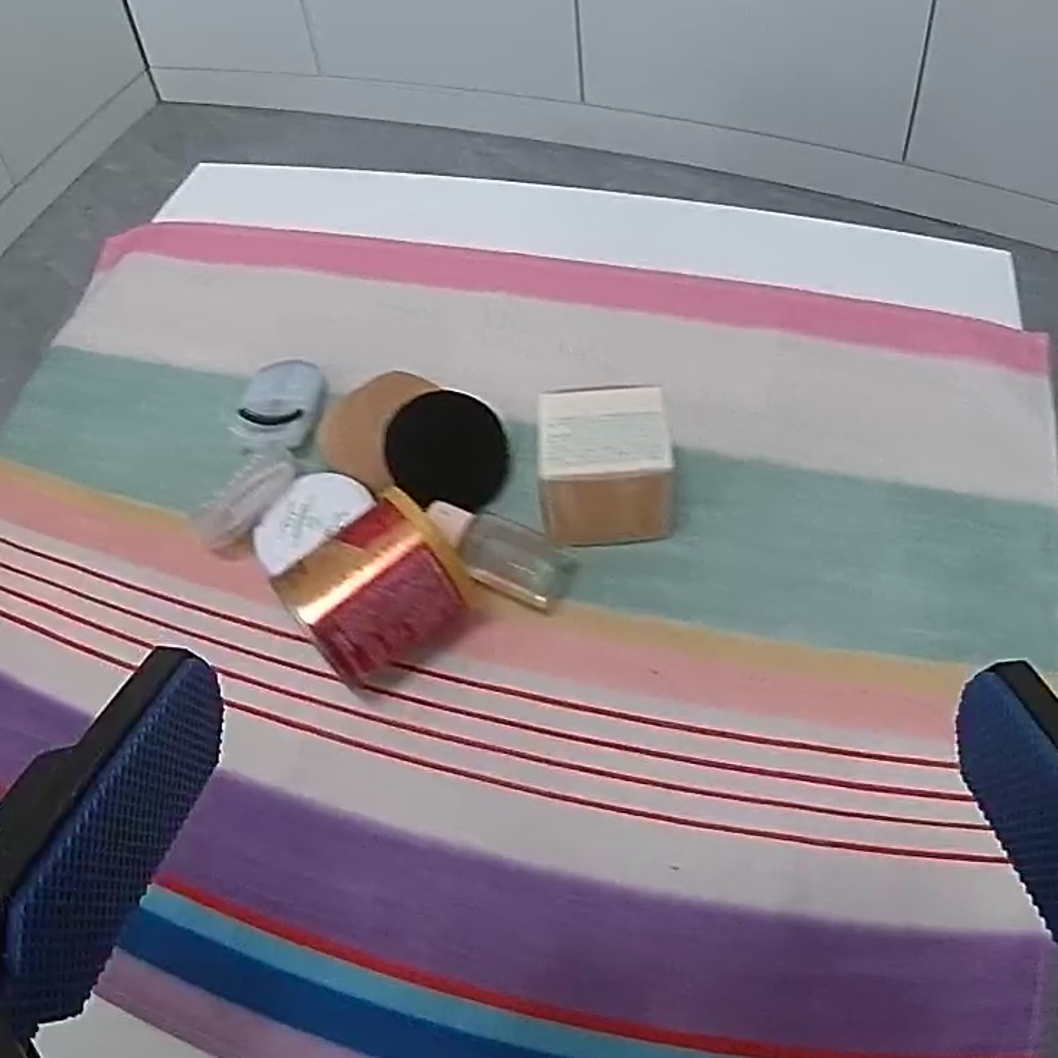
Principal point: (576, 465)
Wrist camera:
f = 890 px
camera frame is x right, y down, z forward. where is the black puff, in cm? (-5.8, 1.6, 38.2)
